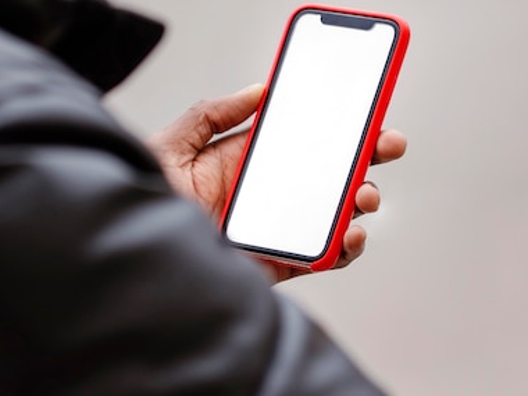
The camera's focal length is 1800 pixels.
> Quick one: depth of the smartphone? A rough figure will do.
974 millimetres
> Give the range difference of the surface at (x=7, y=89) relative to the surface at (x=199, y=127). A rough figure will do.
-465 millimetres
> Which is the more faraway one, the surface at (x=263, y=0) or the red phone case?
the surface at (x=263, y=0)
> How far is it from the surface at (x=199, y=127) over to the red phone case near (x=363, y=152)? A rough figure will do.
122 millimetres
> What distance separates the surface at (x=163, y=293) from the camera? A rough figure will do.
573 millimetres
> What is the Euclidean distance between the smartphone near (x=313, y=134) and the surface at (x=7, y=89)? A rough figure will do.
418 millimetres
